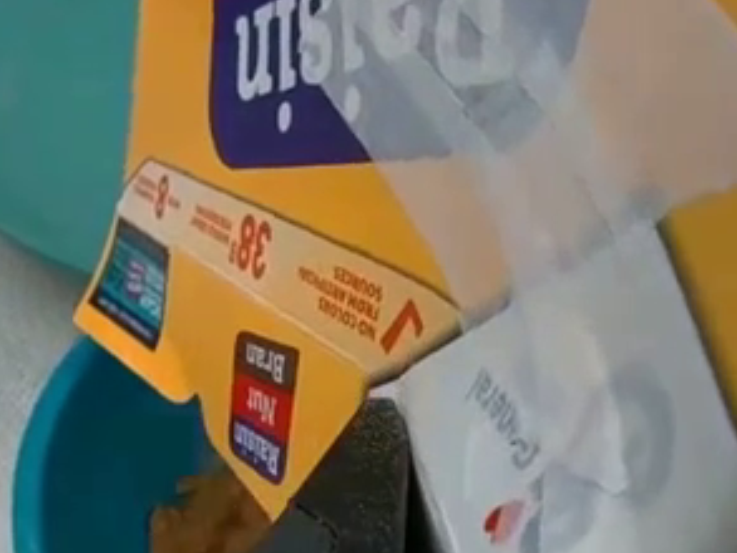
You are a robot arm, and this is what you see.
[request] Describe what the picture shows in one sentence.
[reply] An upside-down yellow Raisin Nut Bran box with a white General Mills bag or liner and translucent plastic or tape beside it, with teal objects to the left.
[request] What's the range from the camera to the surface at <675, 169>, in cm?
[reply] 6.8 centimeters from the camera.
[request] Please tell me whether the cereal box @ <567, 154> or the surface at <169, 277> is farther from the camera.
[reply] The farther one is the surface at <169, 277>.
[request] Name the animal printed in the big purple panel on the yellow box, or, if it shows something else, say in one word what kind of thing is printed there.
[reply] Text
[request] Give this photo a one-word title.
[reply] Cereal
